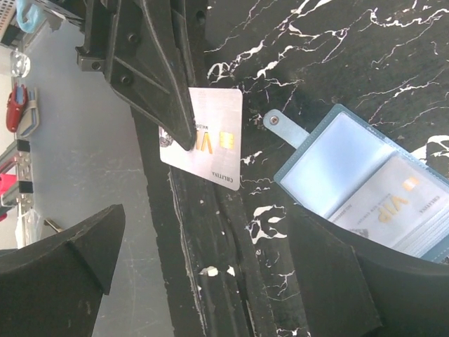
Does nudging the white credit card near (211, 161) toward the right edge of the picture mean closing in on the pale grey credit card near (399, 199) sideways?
yes
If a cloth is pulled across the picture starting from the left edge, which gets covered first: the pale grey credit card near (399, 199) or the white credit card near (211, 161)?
the white credit card
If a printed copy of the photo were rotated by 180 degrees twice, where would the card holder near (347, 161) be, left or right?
right
